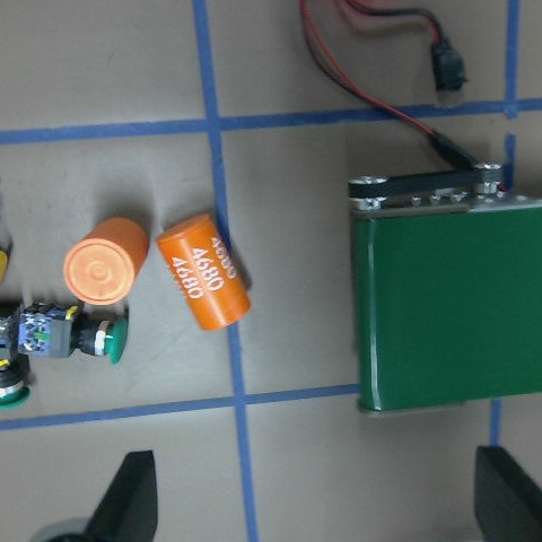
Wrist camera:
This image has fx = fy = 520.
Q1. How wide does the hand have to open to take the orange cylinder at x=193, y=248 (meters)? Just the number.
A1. 0.042

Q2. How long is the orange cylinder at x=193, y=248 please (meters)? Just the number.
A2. 0.084

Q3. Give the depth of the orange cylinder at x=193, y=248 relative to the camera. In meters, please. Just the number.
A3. 0.380

